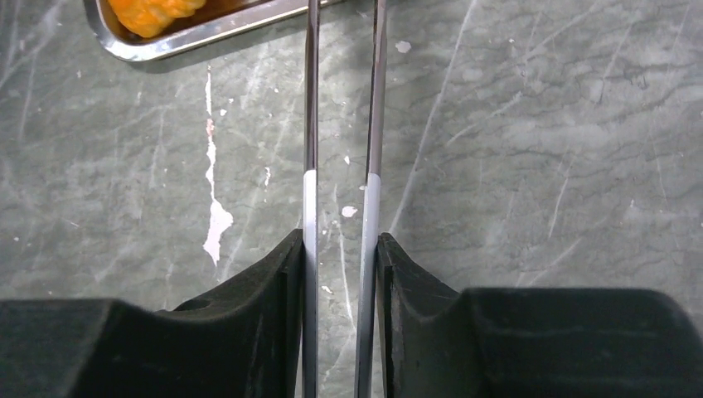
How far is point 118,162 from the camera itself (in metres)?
0.228

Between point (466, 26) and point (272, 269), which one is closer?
point (272, 269)

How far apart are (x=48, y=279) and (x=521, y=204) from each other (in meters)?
0.304

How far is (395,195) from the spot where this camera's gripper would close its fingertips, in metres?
0.059

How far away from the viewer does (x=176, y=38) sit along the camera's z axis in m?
0.209

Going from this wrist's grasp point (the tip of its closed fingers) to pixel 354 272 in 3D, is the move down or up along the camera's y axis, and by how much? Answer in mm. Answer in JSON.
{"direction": "down", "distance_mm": 24}

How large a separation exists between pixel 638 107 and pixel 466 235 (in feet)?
0.344

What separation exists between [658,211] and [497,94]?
0.097m

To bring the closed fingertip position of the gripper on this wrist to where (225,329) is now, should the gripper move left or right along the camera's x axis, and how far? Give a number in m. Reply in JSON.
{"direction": "left", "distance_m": 0.016}

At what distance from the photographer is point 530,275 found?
0.187m

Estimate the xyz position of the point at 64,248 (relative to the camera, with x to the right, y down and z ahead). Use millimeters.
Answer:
(-196, 34, 238)

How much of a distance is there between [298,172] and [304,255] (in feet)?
0.274

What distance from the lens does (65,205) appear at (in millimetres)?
236

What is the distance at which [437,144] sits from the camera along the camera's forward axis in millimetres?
193

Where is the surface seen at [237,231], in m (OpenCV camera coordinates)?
(-0.072, 0.021, 0.215)

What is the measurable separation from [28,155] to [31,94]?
4.1 cm

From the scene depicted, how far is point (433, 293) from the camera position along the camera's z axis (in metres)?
0.084

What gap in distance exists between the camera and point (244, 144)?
0.213m

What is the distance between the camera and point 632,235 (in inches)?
7.00

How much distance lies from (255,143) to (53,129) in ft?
0.475

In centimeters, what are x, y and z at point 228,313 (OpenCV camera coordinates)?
(-2.4, 2.2, 6.7)

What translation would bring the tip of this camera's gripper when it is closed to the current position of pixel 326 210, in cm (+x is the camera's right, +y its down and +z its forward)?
(-1.2, -1.1, 5.6)

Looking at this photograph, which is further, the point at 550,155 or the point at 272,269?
the point at 550,155

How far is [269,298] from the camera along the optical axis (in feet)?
0.291
